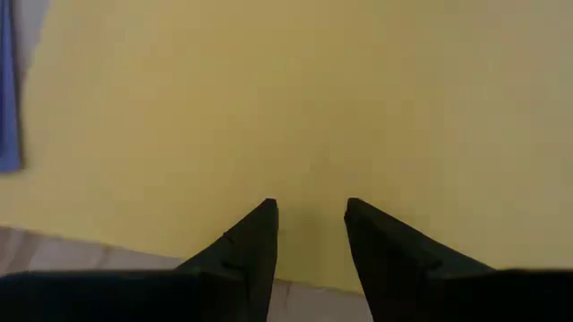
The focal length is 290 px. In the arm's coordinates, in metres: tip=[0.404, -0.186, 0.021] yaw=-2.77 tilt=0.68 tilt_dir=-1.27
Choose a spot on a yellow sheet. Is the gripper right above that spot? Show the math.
Yellow sheet: at (209, 105)
Spot straight below the gripper: (310, 219)
Offset right in the picture ≈ -0.046 m
Offset up in the picture ≈ 0.050 m
Picture right, in the arm's axes = (cos(yaw), sin(yaw)) = (cos(-2.77), sin(-2.77)) = (-0.932, -0.363)
Picture up, in the arm's axes = (-sin(yaw), cos(yaw)) = (0.363, -0.932)
Move = offset right × picture right + offset up × picture up = -0.046 × (-0.932, -0.363) + 0.050 × (0.363, -0.932) = (0.061, -0.030) m
New position = tip + move = (0.404, -0.186) + (0.061, -0.030) = (0.465, -0.216) m
Length of the move = √(0.061² + (-0.030)²) = 0.068 m
Lined up (within 0.02 m)? 0.068 ≥ 0.02, so no
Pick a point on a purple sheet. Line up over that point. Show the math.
Purple sheet: at (9, 108)
Spot straight below the gripper: (310, 219)
Offset right in the picture ≈ -0.136 m
Offset up in the picture ≈ 0.048 m
Picture right, in the arm's axes = (cos(yaw), sin(yaw)) = (cos(-2.77), sin(-2.77)) = (-0.932, -0.363)
Picture up, in the arm's axes = (-sin(yaw), cos(yaw)) = (0.363, -0.932)
Move = offset right × picture right + offset up × picture up = -0.136 × (-0.932, -0.363) + 0.048 × (0.363, -0.932) = (0.144, 0.005) m
New position = tip + move = (0.404, -0.186) + (0.144, 0.005) = (0.548, -0.181) m
Length of the move = √(0.144² + 0.005²) = 0.144 m
Lined up before moving (within 0.02 m)? 0.144 ≥ 0.02, so no
